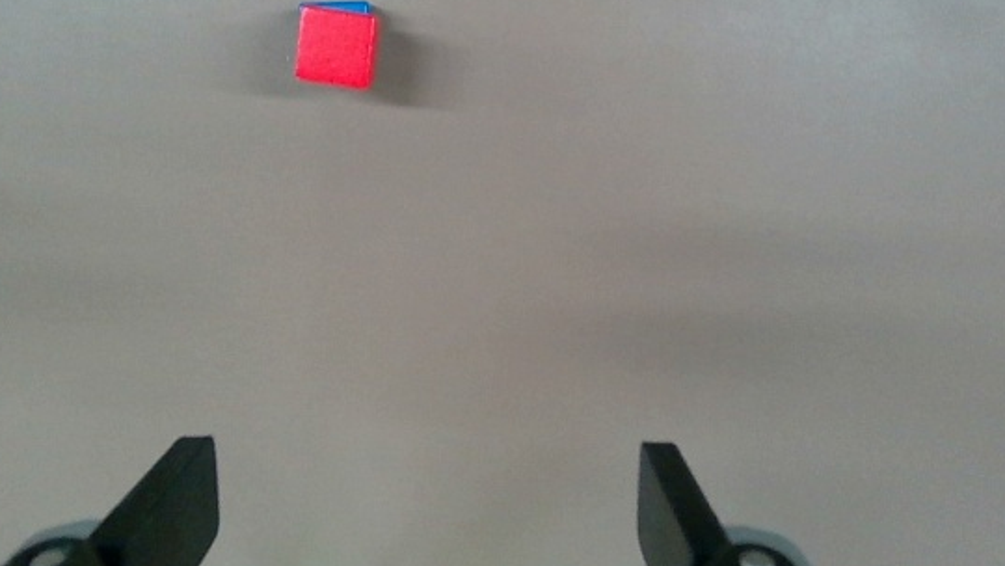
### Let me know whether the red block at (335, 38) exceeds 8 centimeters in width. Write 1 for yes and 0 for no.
0

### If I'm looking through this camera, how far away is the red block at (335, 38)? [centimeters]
roughly 48.3 centimeters

